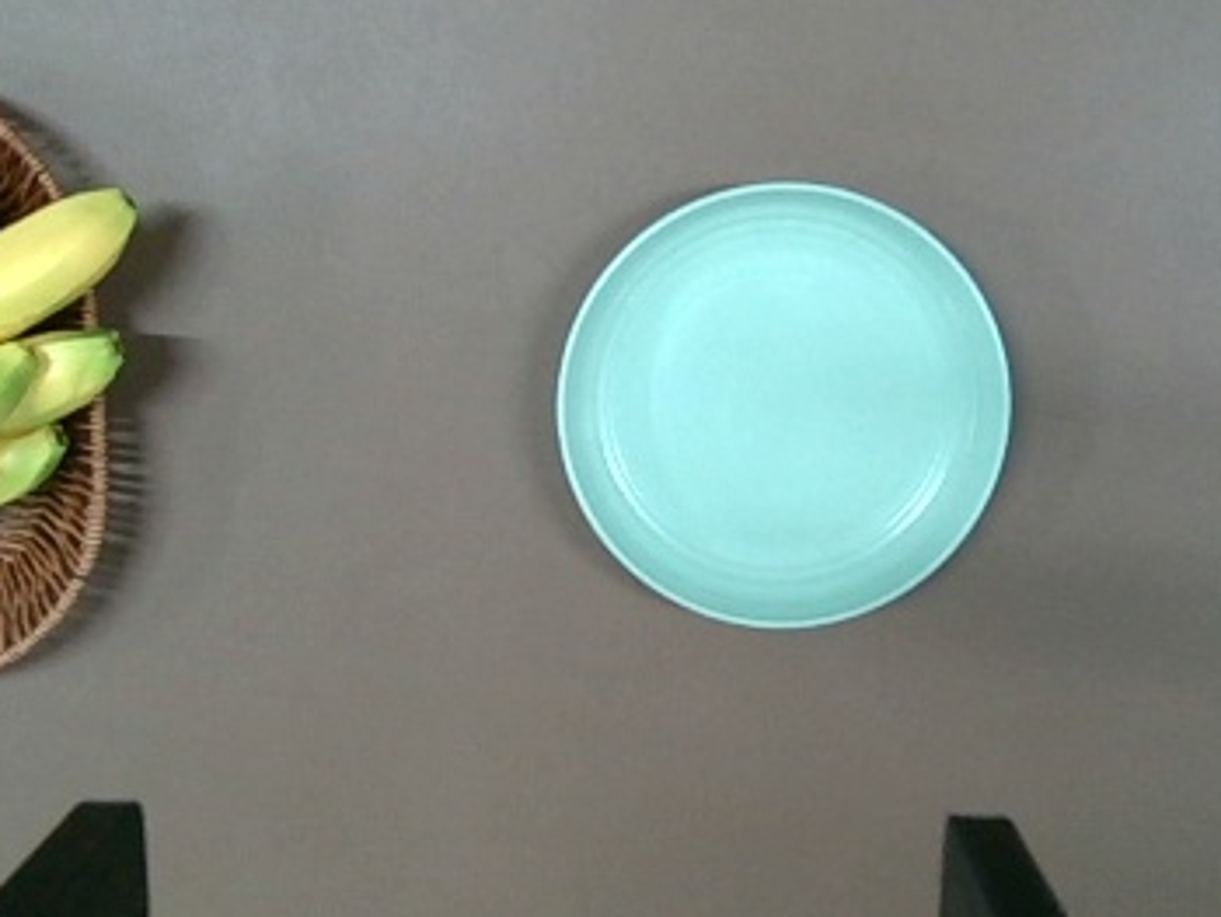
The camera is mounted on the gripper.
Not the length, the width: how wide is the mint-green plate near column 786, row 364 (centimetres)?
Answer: 19.8 centimetres
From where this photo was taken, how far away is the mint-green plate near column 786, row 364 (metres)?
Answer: 0.612 metres
